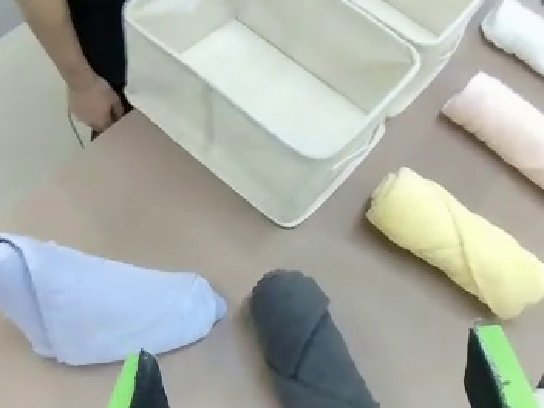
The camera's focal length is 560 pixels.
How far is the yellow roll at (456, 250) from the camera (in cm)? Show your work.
Real size ~ 7.4 cm
Edges: (443, 270), (481, 217)
Size in the image = sqrt((481 - 443)**2 + (270 - 217)**2) = 65 px
Distance = focal length * real size / size in the image = 560 * 7.4 / 65 = 63.8 cm
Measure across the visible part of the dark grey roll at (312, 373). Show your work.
Real size ~ 7.9 cm
Edges: (275, 392), (350, 355)
Size in the image = sqrt((350 - 275)**2 + (392 - 355)**2) = 84 px
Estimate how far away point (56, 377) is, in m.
0.514
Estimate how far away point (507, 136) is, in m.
0.700
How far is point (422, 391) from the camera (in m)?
0.570
